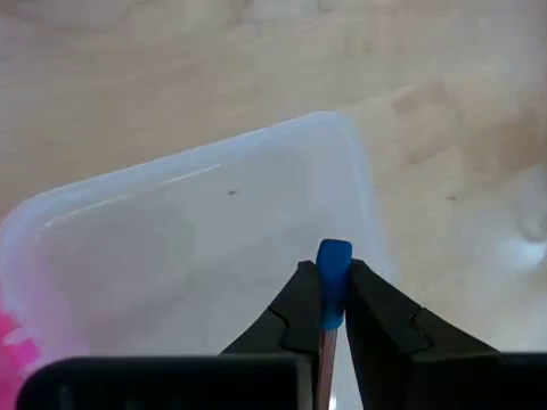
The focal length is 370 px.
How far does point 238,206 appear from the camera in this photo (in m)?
0.158

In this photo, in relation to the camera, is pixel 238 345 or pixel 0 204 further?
pixel 0 204

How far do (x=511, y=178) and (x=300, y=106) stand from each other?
188mm

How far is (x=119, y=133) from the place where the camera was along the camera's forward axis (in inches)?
5.25

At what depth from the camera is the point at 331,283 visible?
0.312 ft

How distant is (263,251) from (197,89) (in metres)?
0.073

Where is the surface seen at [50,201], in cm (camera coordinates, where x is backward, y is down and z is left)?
(-12.5, -0.1, 7.3)

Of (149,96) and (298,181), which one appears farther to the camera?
(298,181)

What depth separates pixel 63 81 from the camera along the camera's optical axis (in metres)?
0.124

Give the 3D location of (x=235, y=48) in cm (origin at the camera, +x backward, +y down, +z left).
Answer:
(-15.1, -6.4, 1.5)

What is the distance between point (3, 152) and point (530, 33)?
1.059 feet

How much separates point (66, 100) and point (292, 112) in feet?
0.287

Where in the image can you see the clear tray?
[189,240]

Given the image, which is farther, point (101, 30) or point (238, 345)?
point (101, 30)

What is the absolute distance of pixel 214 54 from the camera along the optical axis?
14.7cm

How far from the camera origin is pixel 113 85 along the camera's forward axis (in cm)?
13.1

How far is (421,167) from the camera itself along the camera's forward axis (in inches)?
8.34

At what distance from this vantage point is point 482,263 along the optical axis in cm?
25.2
